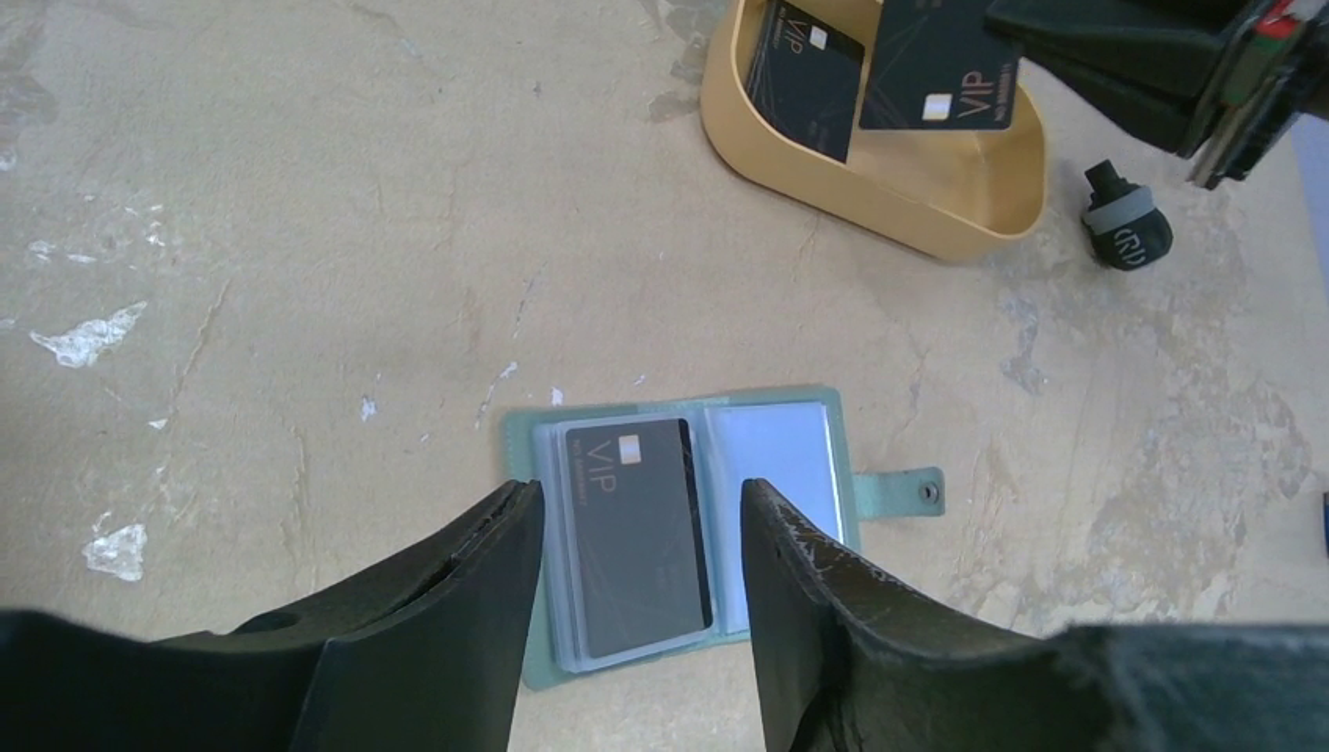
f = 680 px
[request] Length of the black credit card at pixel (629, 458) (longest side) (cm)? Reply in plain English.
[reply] End to end, the black credit card at pixel (629, 458) spans about 8.5cm.
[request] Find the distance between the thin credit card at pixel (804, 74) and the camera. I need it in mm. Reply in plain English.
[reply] Measured from the camera, the thin credit card at pixel (804, 74) is 324mm away.
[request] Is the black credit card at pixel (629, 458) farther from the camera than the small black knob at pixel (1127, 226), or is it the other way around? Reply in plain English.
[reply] Of the black credit card at pixel (629, 458) and the small black knob at pixel (1127, 226), the camera is farther from the small black knob.
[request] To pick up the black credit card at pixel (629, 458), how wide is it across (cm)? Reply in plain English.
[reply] The width across the black credit card at pixel (629, 458) works out to 5.2cm.
